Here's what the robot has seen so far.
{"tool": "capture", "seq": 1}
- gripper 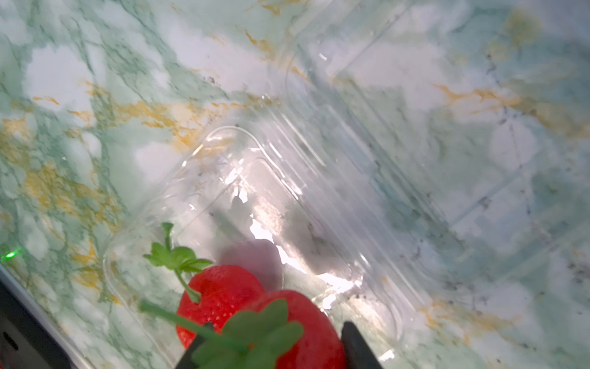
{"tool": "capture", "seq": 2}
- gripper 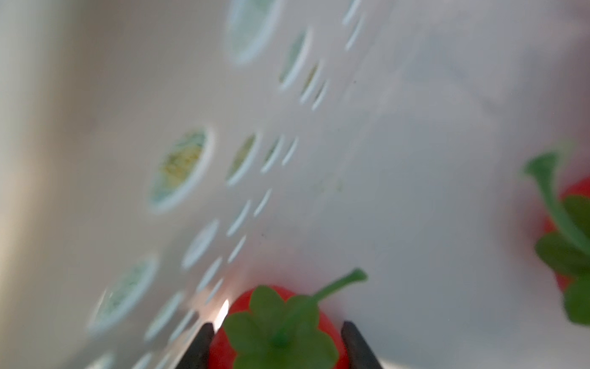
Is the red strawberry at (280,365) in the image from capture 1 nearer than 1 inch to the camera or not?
no

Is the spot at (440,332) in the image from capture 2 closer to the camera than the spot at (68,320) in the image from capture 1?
yes

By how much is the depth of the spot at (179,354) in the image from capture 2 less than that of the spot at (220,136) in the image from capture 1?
1.6 inches

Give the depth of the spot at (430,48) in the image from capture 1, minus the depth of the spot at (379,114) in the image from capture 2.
0.8 inches

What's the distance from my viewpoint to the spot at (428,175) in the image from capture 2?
around 3.5 inches

